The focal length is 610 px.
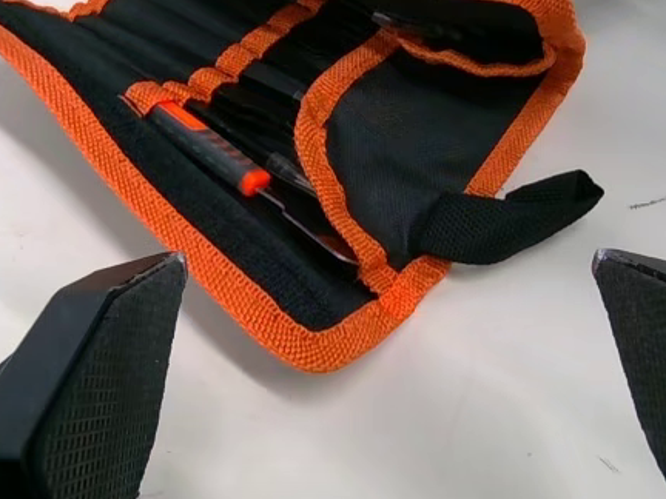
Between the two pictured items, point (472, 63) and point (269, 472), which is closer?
point (269, 472)

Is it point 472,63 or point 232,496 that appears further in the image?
point 472,63

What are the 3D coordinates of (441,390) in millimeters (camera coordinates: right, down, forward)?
(26, 33, 146)

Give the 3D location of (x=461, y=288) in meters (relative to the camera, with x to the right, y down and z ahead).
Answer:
(0.034, 0.010, 0.161)

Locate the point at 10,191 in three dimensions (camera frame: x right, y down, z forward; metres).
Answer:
(-0.092, -0.017, 0.171)

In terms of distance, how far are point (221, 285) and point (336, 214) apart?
0.04 metres

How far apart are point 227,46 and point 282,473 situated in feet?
0.45

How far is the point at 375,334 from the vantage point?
151 millimetres

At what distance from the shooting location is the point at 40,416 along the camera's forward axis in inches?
2.34

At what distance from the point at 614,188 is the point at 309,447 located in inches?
4.44

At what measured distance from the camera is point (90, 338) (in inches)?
2.68

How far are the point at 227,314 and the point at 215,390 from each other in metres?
0.02

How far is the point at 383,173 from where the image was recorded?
0.577 feet

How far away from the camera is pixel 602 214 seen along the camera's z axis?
170 millimetres

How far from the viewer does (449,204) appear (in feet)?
0.56

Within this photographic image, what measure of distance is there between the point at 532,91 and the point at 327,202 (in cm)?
8.4

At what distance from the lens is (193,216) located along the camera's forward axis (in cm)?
15.9

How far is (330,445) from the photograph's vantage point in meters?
0.14

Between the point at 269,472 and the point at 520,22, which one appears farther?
the point at 520,22

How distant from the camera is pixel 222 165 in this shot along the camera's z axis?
16.7 centimetres

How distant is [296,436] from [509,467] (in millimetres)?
48
